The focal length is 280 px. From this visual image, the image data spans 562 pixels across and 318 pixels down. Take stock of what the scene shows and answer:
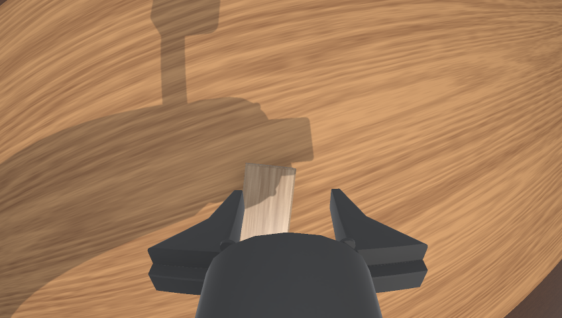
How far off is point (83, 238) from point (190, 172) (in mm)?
113

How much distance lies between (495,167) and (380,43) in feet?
0.58

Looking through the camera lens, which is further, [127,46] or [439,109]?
[439,109]

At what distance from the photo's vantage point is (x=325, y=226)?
21.4cm

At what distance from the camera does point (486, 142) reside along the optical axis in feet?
0.77

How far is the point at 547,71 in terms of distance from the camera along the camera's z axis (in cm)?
25.4

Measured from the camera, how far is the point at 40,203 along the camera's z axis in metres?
0.18

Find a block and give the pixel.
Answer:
(267, 199)

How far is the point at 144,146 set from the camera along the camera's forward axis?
0.20 m

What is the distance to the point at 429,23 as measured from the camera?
22.5cm

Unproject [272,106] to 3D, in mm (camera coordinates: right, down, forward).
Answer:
(-7, -39, 208)

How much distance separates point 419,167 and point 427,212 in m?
0.04

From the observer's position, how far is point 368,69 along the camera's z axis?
0.712 ft

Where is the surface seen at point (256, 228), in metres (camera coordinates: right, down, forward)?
(-0.016, 0.047, 0.189)

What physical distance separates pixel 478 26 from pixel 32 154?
0.46 m

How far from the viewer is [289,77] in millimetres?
209

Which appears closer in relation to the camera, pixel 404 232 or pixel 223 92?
pixel 223 92
